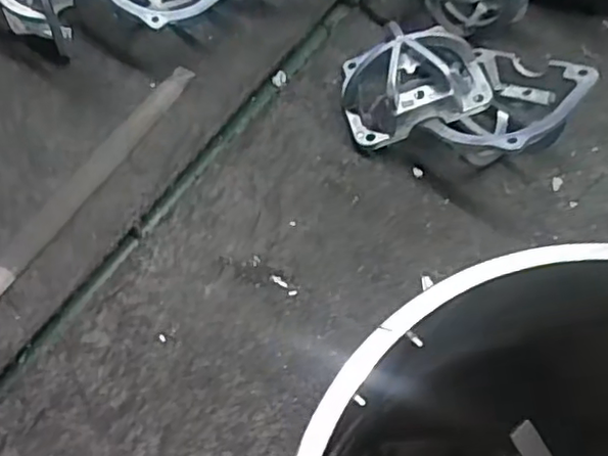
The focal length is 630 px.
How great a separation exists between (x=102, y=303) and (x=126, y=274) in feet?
0.067

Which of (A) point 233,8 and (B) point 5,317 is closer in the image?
(B) point 5,317

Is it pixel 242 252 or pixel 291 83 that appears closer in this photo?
pixel 242 252

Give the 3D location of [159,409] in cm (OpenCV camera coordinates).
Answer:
(-7.3, 9.1, 30.8)

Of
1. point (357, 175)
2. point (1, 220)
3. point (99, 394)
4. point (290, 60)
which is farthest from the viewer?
point (290, 60)

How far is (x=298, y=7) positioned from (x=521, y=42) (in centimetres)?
15.9

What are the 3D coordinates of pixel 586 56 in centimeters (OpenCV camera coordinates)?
(19.4, -11.8, 47.2)

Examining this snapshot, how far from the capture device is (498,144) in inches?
14.13

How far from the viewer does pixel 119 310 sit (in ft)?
1.082

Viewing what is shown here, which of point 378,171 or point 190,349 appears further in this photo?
point 378,171

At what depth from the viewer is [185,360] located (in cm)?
32.2

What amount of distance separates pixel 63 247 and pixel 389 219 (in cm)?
19.2

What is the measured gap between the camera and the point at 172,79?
16.55 inches

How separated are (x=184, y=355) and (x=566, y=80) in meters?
0.263

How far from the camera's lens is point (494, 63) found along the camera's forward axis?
0.414m

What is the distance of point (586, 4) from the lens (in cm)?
49.5

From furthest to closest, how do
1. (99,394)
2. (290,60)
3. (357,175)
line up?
1. (290,60)
2. (357,175)
3. (99,394)

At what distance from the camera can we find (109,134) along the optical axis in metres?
0.396

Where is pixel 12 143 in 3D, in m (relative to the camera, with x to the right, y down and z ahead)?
(-0.184, -0.053, 0.386)

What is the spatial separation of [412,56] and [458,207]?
0.093 meters

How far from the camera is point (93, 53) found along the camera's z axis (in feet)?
1.409

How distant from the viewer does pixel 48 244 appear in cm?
35.1

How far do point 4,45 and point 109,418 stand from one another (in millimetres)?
279
